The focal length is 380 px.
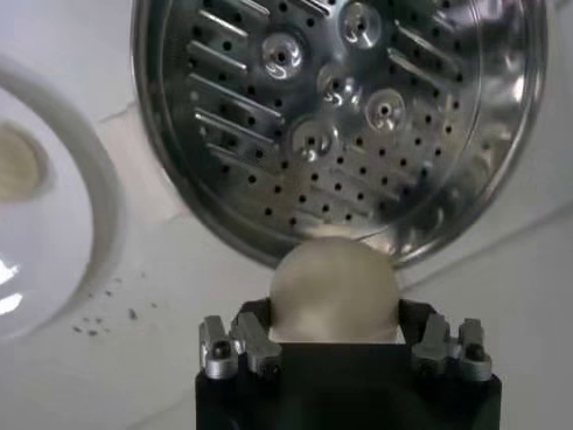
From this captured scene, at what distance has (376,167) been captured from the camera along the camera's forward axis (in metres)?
0.354

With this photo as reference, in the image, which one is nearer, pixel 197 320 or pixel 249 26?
pixel 249 26

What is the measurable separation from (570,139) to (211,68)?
53.7 cm

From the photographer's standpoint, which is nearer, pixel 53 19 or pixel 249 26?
pixel 249 26

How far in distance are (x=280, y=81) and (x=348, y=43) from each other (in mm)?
65

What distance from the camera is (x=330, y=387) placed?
0.454 feet

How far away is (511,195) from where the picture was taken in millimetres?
552

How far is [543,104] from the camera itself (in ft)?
1.690

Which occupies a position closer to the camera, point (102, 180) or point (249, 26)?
point (249, 26)

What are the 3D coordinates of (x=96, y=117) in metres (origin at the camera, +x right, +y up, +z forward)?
(-0.211, 0.109, 0.443)

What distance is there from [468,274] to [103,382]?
0.538 m

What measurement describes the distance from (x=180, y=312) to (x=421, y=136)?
38.0 centimetres

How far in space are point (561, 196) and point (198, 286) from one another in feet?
1.855

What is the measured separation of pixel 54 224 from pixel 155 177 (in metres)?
0.259

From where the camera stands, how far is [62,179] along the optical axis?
0.441 meters

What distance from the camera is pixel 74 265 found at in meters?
0.473

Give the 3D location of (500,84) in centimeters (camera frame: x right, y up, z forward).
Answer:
(18.2, 11.1, 31.1)

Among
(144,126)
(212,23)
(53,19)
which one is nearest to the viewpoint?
(144,126)

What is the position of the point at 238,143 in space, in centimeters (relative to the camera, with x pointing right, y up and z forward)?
(-4.0, 6.1, 33.1)

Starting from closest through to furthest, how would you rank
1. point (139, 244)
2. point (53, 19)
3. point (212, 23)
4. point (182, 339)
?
point (212, 23) → point (53, 19) → point (139, 244) → point (182, 339)

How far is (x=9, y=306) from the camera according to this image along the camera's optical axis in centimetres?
48.7

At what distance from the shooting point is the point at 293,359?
159 millimetres

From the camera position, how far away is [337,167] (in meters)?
0.349
